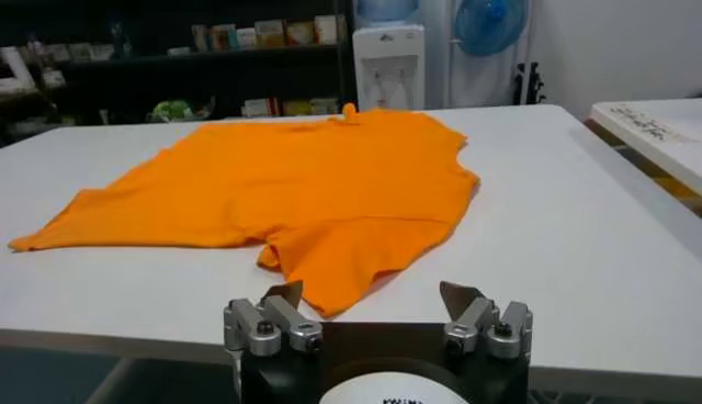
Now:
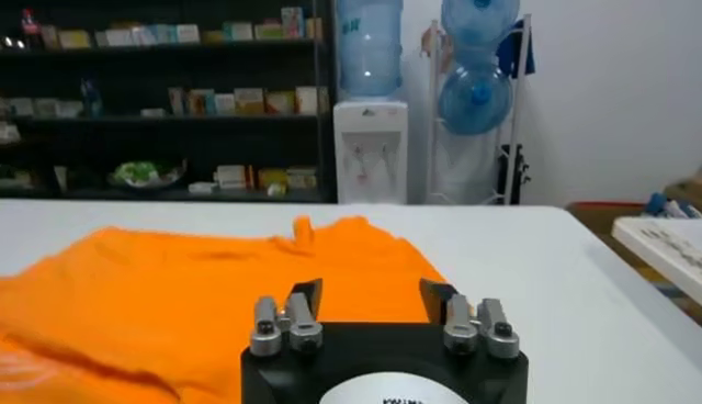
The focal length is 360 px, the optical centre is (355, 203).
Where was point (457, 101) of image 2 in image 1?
[473, 20]
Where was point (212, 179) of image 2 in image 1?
[240, 114]
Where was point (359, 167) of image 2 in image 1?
[378, 92]
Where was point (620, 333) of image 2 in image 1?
[580, 173]
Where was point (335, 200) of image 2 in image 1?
hidden
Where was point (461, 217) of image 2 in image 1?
[473, 115]
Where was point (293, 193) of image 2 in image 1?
hidden
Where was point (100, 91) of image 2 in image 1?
[127, 33]
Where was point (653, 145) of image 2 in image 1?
[675, 55]
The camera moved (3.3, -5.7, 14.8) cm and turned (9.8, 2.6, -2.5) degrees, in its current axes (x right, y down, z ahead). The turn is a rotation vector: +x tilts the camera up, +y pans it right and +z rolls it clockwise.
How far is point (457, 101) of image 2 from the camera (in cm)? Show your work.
Same point in image 1: (473, 20)
Lens distortion: small
Corrected for the turn = (473, 20) rotated by (-9.8, -2.6, 2.5) degrees = (454, 98)
Disparity in x = 454 - 457 = -3 px, too small to triangulate
Depth by eye ~ 134.8 cm
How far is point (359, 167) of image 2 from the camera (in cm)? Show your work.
Same point in image 1: (378, 92)
Lens distortion: small
Corrected for the turn = (378, 92) rotated by (-9.8, -2.6, 2.5) degrees = (364, 158)
Disparity in y = 158 - 167 = -9 px, too small to triangulate
Depth by eye ~ 155.1 cm
